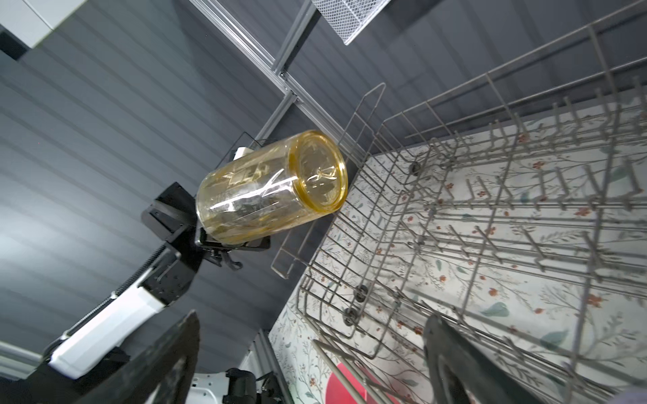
(1) Estimate the distance between the fingertips and the dish rack seen at 488,229.
1) 20.7 centimetres
2) 42.1 centimetres
Solution: 2
